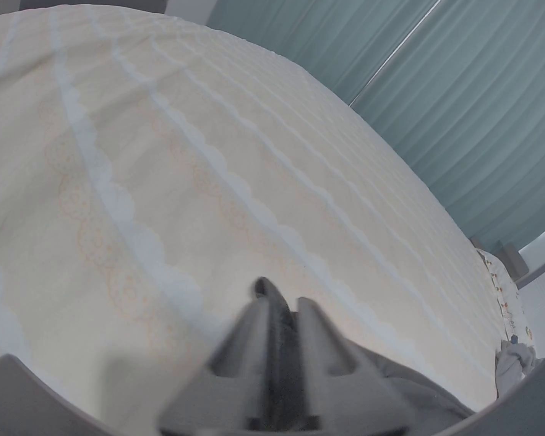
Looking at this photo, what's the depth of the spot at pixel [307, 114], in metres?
Approximately 0.35 metres.
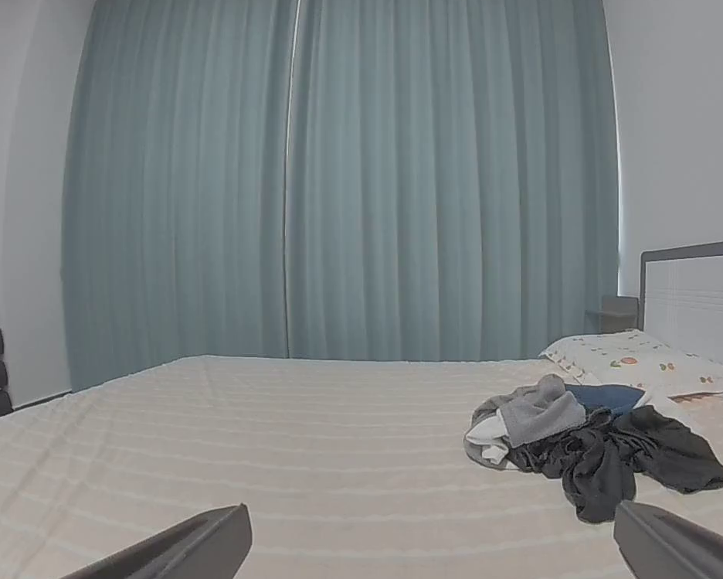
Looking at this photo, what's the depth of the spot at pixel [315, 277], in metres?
Approximately 2.07 metres.
